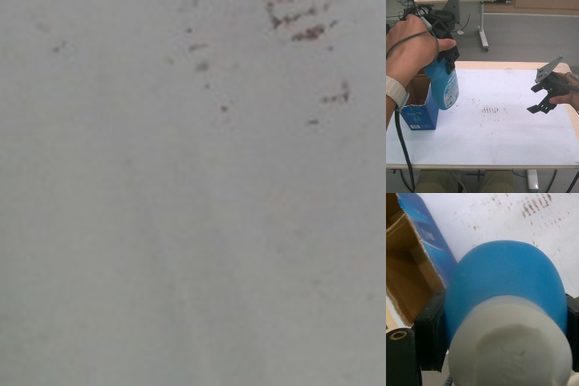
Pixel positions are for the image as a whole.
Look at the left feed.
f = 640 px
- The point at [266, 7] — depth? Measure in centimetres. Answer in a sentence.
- The camera is 30.3 centimetres from the point at [266, 7].
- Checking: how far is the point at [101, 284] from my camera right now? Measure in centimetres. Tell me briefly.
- 27.5 centimetres or so.
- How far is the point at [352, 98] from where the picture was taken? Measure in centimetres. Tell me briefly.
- About 29.7 centimetres from the camera.
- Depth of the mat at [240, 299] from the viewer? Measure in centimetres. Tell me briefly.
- 27.8 centimetres.
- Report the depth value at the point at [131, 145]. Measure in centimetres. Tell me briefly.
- Depth: 28.7 centimetres.
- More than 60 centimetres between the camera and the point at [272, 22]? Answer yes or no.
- no
